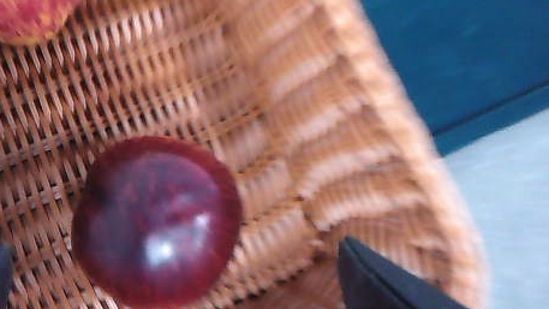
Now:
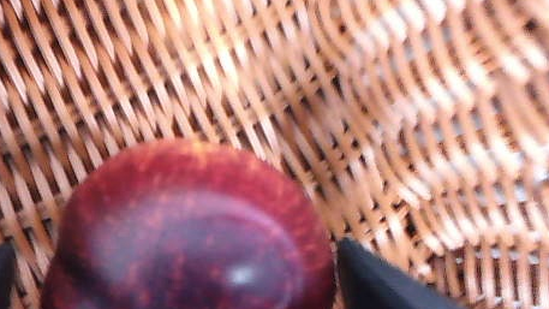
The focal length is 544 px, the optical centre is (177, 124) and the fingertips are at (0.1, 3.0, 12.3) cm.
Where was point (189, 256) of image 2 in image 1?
[159, 180]
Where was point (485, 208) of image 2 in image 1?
[349, 194]
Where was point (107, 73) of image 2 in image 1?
[115, 102]
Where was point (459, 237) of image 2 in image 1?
[338, 216]
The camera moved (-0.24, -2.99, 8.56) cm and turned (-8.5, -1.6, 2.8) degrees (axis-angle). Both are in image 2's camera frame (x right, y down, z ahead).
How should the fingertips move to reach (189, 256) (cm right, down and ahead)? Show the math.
Same point in image 1: (159, 180)
Lens distortion: small
With the camera's turn undone = (159, 180) rotated by (8.5, 1.6, -2.8) degrees = (175, 100)
Shift in y = 100 - 256 = -156 px
Pixels from centre = 100 - 124 = -24 px
Depth = (focal length * move down - pixels from centre * move ahead) / shift = (544 * (-2.99) - (-24) * 8.56) / (-156) = (-1626.56 - (-205.44)) / (-156) = -1421.12 / (-156) = 9.1 cm
Right of the camera = (x - centre x) * depth / focal length = (189 - 177) * 9.1 / 544 = 0.2 cm
Down from the camera = (y - centre y) * depth / focal length = (256 - 124) * 9.1 / 544 = 2.2 cm
From the fingertips = (right, down, depth) - fingertips = (0.2, 2.2, 9.1) - (0.1, 3.0, 12.3) = (0.1, -0.8, -3.2) cm
Would closing now pinch that exact spot? no
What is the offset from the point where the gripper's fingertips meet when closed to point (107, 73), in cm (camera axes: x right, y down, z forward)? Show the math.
Same point in image 1: (115, 102)
Lens distortion: small
With the camera's turn undone = (115, 102) rotated by (8.5, 1.6, -2.8) degrees = (126, 23)
Shift in y = 23 - 73 = -50 px
Pixels from centre = 23 - 124 = -101 px
Depth = (focal length * move down - pixels from centre * move ahead) / shift = (544 * (-2.99) - (-101) * 8.56) / (-50) = (-1626.56 - (-864.56)) / (-50) = -762 / (-50) = 15.2 cm
Right of the camera = (x - centre x) * depth / focal length = (107 - 177) * 15.2 / 544 = -2.0 cm
Down from the camera = (y - centre y) * depth / focal length = (73 - 124) * 15.2 / 544 = -1.4 cm
From the fingertips = (right, down, depth) - fingertips = (-2.0, -1.4, 15.2) - (0.1, 3.0, 12.3) = (-2.1, -4.4, 2.9) cm
Would closing now pinch that exact spot? no
